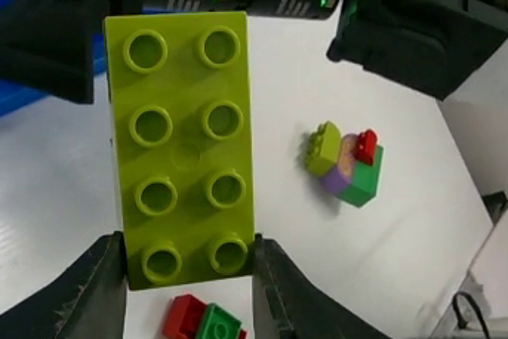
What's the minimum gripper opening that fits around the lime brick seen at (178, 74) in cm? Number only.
3.1

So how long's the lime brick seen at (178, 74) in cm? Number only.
6.2

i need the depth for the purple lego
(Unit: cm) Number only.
58.1

